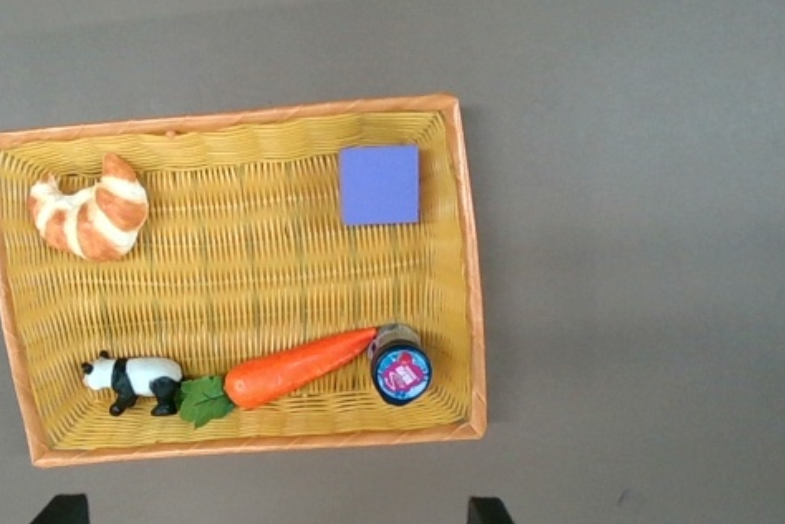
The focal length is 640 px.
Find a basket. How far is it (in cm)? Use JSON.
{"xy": [244, 267], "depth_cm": 58.1}
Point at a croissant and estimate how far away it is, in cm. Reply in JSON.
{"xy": [93, 223], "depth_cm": 53.1}
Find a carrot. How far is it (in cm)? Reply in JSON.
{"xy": [259, 380], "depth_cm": 55.9}
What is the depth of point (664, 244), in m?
0.576
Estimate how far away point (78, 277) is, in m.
0.584
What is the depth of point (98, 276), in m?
0.585
